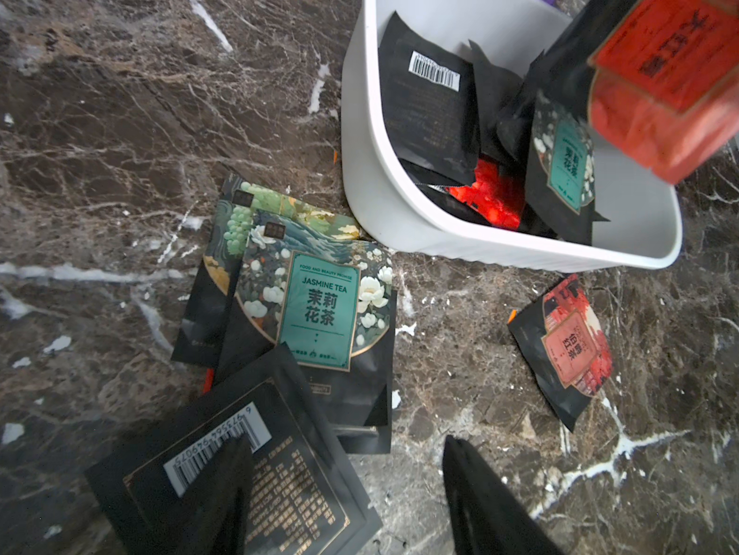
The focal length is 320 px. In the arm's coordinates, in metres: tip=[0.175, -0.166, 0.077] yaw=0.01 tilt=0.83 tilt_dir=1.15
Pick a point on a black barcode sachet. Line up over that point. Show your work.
Black barcode sachet: at (297, 493)
Spot straight below the gripper: (310, 427)
Offset right in the picture ≈ -0.004 m
Offset up in the picture ≈ -0.024 m
Picture right, in the arm's axes = (cos(yaw), sin(yaw)) = (cos(0.01), sin(0.01)) = (1.000, 0.010)
Picture up, in the arm's axes = (-sin(yaw), cos(yaw)) = (-0.010, 1.000)
Move = offset right * picture right + offset up * picture up = -0.004 * (1.000, 0.010) + (-0.024) * (-0.010, 1.000) = (-0.004, -0.024) m
New position = tip + move = (0.175, -0.166) + (-0.004, -0.024) = (0.171, -0.190) m
Distance to move = sqrt((-0.004)^2 + (-0.024)^2) = 0.024 m
Lined up already (within 0.02 m)? 0.024 >= 0.02, so no
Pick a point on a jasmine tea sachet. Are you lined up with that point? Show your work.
Jasmine tea sachet: at (320, 312)
Spot straight below the gripper: (310, 427)
Offset right in the picture ≈ 0.003 m
Offset up in the picture ≈ 0.047 m
Picture right, in the arm's axes = (cos(yaw), sin(yaw)) = (cos(0.01), sin(0.01)) = (1.000, 0.010)
Picture up, in the arm's axes = (-sin(yaw), cos(yaw)) = (-0.010, 1.000)
Move = offset right * picture right + offset up * picture up = 0.003 * (1.000, 0.010) + 0.047 * (-0.010, 1.000) = (0.003, 0.047) m
New position = tip + move = (0.175, -0.166) + (0.003, 0.047) = (0.178, -0.119) m
Distance to move = sqrt(0.003^2 + 0.047^2) = 0.047 m
Lined up (within 0.02 m)? 0.047 >= 0.02, so no
